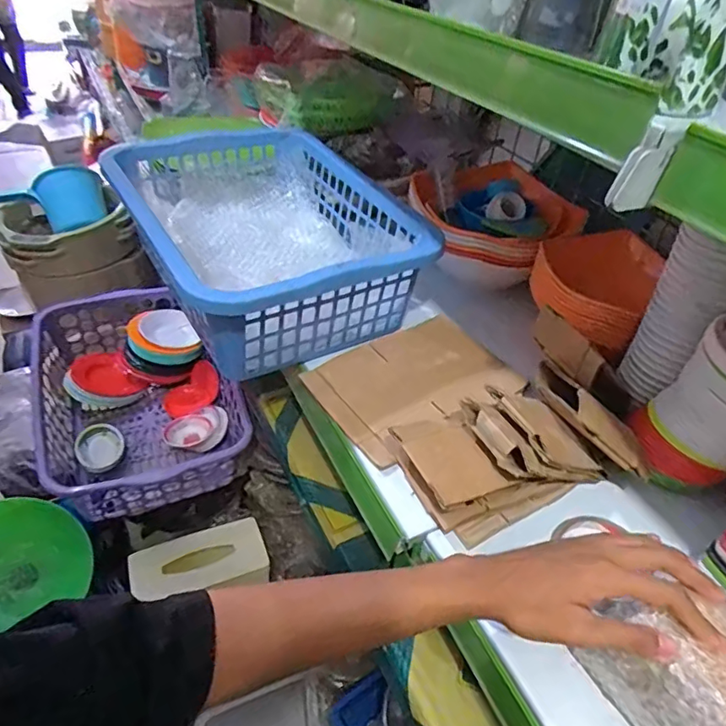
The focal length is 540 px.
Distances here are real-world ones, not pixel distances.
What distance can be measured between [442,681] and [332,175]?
27.67 inches

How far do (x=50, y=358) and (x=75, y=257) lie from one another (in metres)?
0.25

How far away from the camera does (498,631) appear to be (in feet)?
1.44

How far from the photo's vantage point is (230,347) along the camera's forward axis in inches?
23.07

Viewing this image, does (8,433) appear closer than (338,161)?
No

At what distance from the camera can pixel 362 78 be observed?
92.7cm

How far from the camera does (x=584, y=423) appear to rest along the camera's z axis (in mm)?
485

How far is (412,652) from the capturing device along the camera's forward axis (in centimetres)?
54.2

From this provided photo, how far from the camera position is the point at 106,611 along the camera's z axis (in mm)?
329

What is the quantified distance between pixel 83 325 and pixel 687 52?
1094 millimetres

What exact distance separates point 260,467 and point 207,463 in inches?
5.20

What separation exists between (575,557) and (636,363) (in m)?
0.29

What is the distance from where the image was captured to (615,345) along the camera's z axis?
0.62m

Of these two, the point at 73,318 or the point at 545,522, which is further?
the point at 73,318

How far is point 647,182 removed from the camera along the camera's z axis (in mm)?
312

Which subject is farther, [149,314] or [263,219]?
[149,314]

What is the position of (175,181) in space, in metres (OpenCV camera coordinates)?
(-0.278, -0.268, 0.795)

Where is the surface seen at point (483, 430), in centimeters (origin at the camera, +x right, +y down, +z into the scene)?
(11.2, 6.3, 50.0)

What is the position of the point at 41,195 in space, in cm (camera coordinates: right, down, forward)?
(-65.9, -34.4, 110.3)

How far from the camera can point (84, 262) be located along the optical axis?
3.765 feet

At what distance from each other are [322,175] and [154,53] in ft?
2.21

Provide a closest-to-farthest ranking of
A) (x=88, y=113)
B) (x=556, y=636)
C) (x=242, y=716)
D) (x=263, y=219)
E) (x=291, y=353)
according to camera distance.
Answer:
(x=556, y=636) → (x=291, y=353) → (x=263, y=219) → (x=242, y=716) → (x=88, y=113)

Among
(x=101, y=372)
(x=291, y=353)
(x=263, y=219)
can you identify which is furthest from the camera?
(x=101, y=372)
